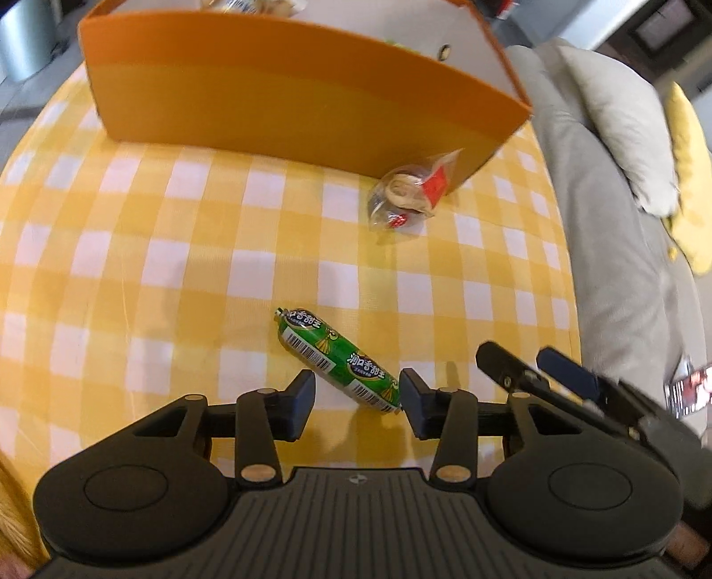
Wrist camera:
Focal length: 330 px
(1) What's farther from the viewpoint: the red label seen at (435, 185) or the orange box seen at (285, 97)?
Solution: The red label.
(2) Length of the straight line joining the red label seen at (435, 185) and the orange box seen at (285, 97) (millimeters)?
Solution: 112 mm.
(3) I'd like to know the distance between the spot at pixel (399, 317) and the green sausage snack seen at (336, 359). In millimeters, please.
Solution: 63 mm.
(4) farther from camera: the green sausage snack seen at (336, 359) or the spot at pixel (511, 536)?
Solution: The green sausage snack seen at (336, 359).
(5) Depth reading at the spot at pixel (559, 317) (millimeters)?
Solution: 285 mm.
